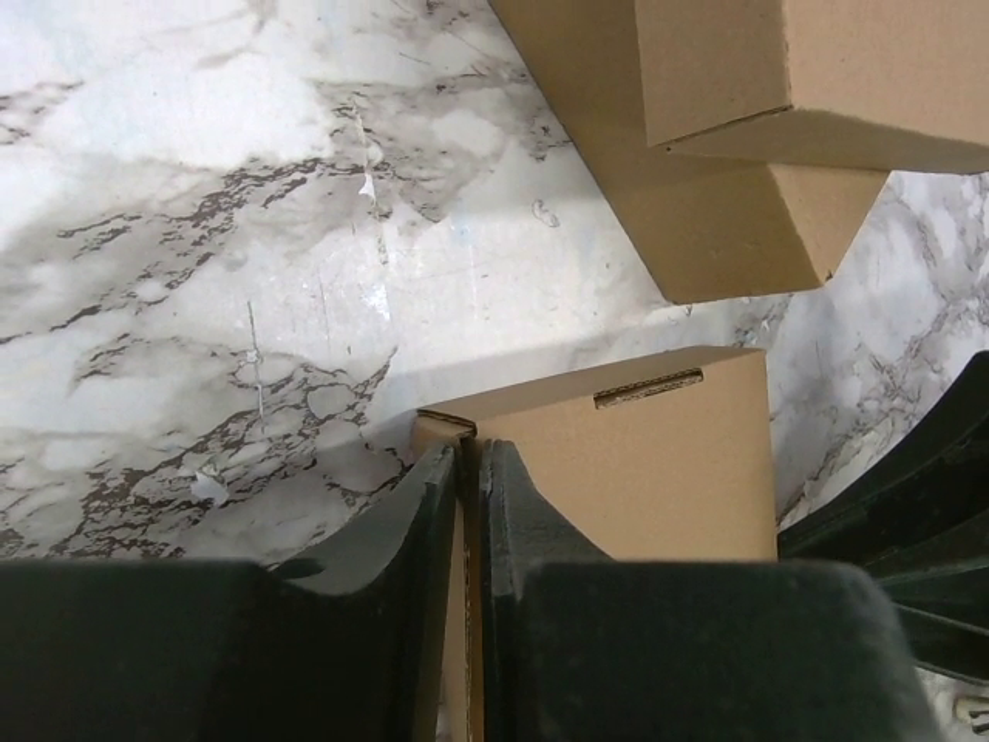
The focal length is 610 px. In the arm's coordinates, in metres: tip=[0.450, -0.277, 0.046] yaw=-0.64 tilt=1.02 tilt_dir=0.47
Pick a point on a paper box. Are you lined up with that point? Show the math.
Paper box: pixel (842, 84)
Where the gripper would land if it went straight down: (414, 444)
Gap right in the image ≈ 0.043 m
Gap up in the image ≈ 0.077 m
Image right, in the arm's axes = (cos(yaw), sin(yaw)) = (cos(-0.64), sin(-0.64)) = (0.802, -0.597)
Image up, in the arm's axes = (-sin(yaw), cos(yaw)) = (0.597, 0.802)
Move = gap right × image right + gap up × image up = 0.043 × (0.802, -0.597) + 0.077 × (0.597, 0.802) = (0.080, 0.036) m
New position = tip + move = (0.450, -0.277) + (0.080, 0.036) = (0.530, -0.241) m
Length of the move = √(0.080² + 0.036²) = 0.088 m
Lined up (within 0.02 m)? 0.088 ≥ 0.02, so no
